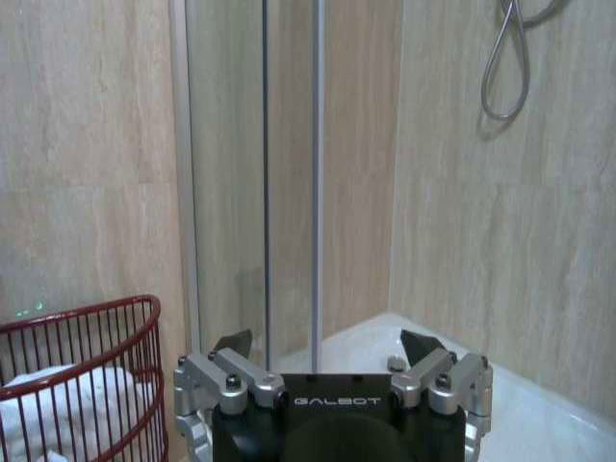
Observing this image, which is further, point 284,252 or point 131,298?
point 131,298

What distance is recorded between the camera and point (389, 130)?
125.3 cm

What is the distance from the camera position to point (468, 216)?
106.5 cm

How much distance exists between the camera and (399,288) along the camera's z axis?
4.239 ft

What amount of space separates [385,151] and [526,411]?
79.6 cm

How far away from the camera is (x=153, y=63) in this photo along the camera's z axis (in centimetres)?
71.5

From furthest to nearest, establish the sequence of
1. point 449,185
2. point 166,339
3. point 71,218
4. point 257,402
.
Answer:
point 449,185, point 166,339, point 71,218, point 257,402

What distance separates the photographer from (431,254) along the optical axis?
1.176m

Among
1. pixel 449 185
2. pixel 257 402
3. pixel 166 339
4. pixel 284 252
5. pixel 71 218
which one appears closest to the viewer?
pixel 257 402

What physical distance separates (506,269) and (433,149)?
0.389m

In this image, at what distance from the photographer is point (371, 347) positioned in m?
1.168

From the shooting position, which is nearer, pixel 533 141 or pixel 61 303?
pixel 61 303

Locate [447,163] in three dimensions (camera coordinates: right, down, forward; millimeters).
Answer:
(472, -185, 1109)

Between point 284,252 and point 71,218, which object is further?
point 71,218

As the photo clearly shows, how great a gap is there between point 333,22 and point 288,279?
2.483 feet

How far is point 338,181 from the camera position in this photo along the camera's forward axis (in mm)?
1124

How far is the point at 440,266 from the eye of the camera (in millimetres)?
1152

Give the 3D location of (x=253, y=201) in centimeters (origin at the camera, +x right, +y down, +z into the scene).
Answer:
(-10.1, -4.1, 53.8)

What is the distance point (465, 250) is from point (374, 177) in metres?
0.385

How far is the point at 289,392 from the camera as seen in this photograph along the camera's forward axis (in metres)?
0.137

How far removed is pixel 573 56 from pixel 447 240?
514 mm

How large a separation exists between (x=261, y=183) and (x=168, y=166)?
0.364 meters

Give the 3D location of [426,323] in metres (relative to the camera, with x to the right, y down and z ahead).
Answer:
(0.441, 0.263, 1.217)
